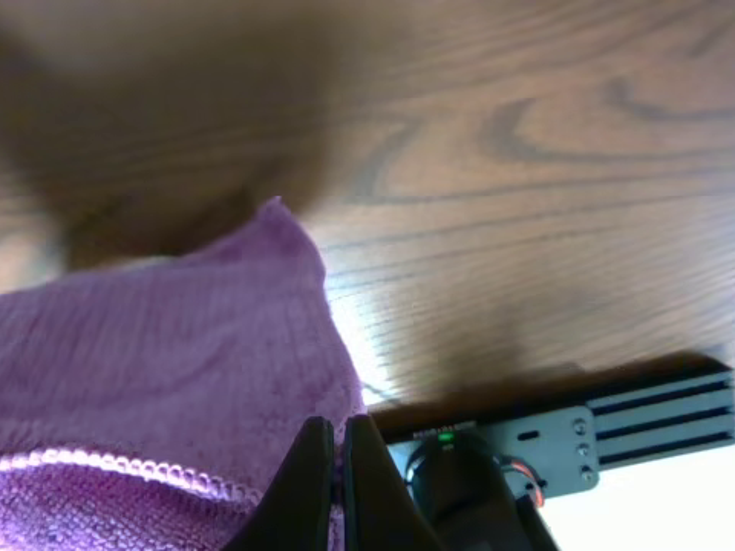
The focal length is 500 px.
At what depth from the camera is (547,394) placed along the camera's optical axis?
370 millimetres

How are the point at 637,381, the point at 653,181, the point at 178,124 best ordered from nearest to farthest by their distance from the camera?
the point at 178,124 < the point at 653,181 < the point at 637,381

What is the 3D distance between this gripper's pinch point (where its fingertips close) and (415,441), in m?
0.267

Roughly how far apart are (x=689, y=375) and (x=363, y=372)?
0.740ft

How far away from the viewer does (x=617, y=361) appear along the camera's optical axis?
0.366 metres

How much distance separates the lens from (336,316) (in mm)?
346

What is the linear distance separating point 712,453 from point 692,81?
0.270 meters

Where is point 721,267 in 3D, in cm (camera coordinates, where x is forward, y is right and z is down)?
(35.3, 24.2, -0.6)

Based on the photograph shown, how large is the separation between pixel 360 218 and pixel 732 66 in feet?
0.819

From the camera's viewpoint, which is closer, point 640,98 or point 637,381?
point 640,98

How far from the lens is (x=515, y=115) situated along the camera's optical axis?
32.0cm

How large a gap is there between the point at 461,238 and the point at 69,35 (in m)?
0.279

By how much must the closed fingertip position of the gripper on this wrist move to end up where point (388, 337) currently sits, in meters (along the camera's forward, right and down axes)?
(0.257, 0.020, 0.009)

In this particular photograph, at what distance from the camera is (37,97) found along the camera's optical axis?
0.980 feet

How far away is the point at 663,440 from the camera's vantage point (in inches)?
14.25

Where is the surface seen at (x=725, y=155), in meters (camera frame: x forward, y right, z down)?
(0.335, 0.231, -0.078)

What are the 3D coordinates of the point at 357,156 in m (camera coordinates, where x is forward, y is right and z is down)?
(0.321, -0.007, -0.077)

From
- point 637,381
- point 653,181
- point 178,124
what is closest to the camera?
point 178,124

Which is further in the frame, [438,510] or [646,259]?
[646,259]

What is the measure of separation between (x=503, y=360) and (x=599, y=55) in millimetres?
208

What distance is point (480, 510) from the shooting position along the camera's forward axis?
277 millimetres

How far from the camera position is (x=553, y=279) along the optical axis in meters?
0.348

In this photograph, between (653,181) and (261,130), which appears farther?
(653,181)

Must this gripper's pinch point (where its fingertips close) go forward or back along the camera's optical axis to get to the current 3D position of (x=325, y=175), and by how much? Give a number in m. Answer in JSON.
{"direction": "forward", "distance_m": 0.227}

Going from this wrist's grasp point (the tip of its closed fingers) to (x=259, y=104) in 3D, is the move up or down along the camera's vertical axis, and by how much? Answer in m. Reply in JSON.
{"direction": "up", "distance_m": 0.142}

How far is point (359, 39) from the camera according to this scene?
30.3 cm
